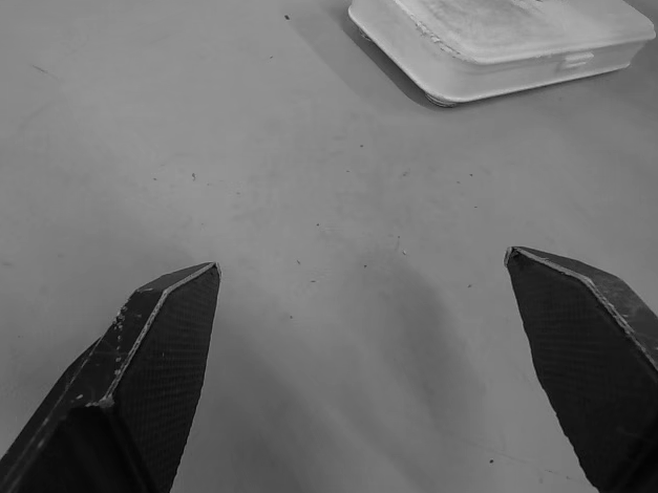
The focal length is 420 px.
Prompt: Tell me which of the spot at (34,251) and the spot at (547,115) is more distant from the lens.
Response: spot at (547,115)

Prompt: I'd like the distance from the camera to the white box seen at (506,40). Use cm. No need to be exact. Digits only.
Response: 19

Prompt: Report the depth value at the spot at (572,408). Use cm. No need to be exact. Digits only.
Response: 7

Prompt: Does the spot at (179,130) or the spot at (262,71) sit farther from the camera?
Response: spot at (262,71)

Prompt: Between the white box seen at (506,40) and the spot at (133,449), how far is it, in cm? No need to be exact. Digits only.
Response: 22

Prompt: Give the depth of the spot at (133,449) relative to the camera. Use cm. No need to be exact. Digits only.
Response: 6

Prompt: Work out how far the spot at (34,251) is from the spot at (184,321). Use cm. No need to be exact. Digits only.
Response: 6

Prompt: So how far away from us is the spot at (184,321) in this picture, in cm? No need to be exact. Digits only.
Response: 8

